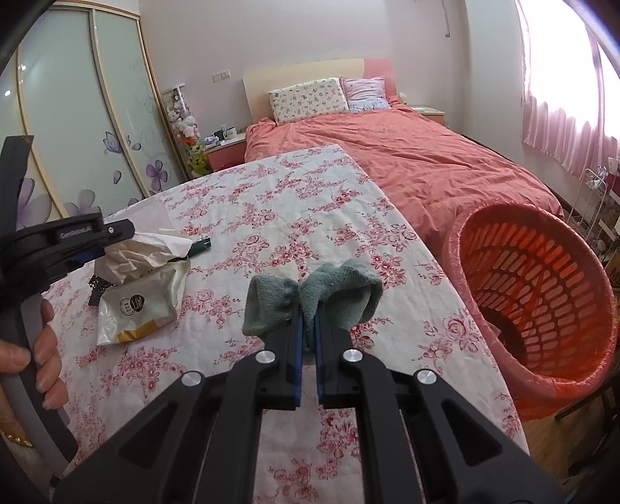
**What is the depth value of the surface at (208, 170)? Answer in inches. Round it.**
Along the camera's viewing axis, the surface at (208, 170) is 85 in out.

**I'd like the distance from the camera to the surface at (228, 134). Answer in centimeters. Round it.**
The camera sees the surface at (228, 134) at a depth of 200 cm.

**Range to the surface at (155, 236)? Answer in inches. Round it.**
From the lens, the surface at (155, 236) is about 8 in away.

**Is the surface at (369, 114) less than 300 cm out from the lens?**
Yes.

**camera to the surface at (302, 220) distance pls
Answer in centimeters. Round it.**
From the viewpoint of this photo, the surface at (302, 220) is 27 cm away.

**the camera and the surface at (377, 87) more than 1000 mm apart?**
Yes.

